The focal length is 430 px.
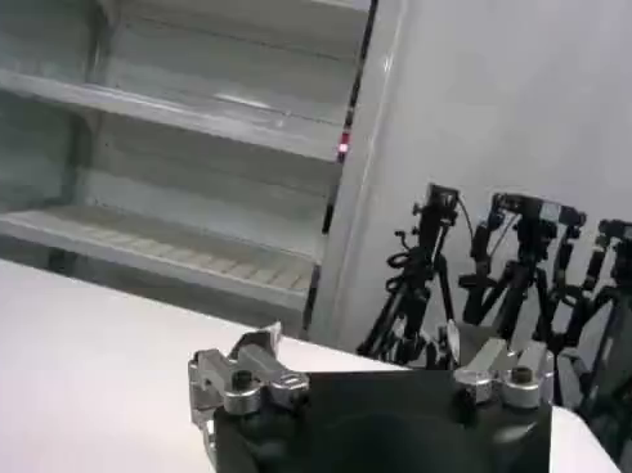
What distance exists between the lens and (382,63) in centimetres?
133.5

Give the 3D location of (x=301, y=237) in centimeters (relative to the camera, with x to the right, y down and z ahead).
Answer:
(-4.2, 0.3, 139.4)

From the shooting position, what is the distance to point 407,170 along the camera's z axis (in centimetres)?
144.3

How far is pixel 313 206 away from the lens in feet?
4.509

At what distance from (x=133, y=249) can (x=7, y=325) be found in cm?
62.2

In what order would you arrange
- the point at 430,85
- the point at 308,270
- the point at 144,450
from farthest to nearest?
the point at 430,85, the point at 308,270, the point at 144,450

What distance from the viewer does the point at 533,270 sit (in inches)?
41.83

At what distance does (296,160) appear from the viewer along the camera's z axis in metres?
1.370

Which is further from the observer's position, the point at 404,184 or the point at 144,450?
the point at 404,184

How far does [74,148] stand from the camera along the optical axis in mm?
1479

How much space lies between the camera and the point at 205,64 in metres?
1.417

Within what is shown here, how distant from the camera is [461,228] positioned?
1432 millimetres

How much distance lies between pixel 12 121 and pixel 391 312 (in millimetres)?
1151

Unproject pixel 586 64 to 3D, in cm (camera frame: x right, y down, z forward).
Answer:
(89.1, -56.8, 132.5)

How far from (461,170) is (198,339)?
1.126 m

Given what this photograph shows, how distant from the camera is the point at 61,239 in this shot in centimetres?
115.8

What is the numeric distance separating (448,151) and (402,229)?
1.018 ft

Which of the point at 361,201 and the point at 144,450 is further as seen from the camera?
the point at 361,201

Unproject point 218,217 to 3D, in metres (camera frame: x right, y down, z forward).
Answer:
(-0.318, -0.061, 1.446)

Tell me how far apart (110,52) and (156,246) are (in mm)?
712

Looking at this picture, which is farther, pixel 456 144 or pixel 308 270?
pixel 456 144

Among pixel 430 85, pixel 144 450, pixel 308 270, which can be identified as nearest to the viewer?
pixel 144 450

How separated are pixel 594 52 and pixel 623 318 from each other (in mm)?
881
